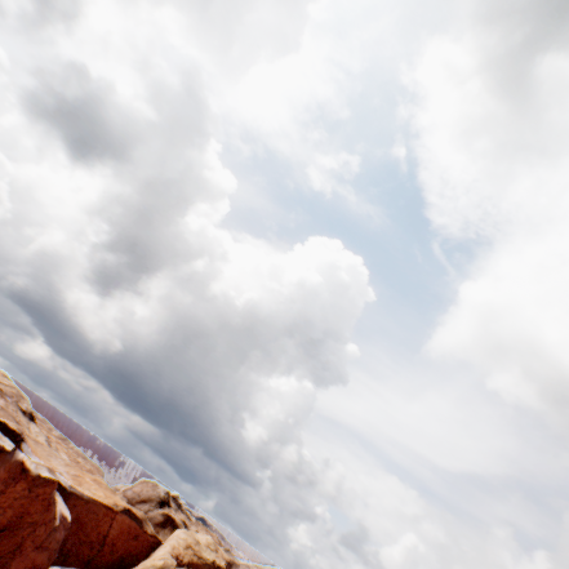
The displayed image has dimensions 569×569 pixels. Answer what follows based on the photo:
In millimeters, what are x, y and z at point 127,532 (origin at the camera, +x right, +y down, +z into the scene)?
(-12391, 19752, 36582)

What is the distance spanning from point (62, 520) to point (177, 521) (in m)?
31.4

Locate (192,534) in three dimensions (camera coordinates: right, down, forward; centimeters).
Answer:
(-816, 2303, 4159)

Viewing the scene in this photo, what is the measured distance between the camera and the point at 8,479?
17.3 meters

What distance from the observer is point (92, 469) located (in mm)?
66808

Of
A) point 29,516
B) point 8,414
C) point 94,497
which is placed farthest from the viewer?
point 8,414

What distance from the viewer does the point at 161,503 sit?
2145 inches

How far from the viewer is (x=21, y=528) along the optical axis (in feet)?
67.3

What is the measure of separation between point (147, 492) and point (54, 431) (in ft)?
73.4

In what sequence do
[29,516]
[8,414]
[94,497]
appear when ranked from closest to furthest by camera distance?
[29,516], [94,497], [8,414]

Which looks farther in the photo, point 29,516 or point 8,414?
point 8,414

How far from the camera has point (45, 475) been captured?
1992cm

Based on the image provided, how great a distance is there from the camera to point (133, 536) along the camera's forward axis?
37071mm

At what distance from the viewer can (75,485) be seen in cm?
3543

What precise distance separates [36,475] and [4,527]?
90.0 inches

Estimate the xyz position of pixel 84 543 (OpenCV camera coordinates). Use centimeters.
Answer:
(-1466, 1916, 3428)

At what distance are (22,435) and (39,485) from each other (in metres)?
16.4

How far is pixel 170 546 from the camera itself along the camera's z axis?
126 ft

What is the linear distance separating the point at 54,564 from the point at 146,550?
723 centimetres

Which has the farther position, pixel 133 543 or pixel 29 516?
pixel 133 543

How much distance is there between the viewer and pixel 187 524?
192ft

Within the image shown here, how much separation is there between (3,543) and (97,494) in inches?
682

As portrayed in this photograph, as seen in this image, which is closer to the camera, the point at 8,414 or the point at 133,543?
the point at 133,543
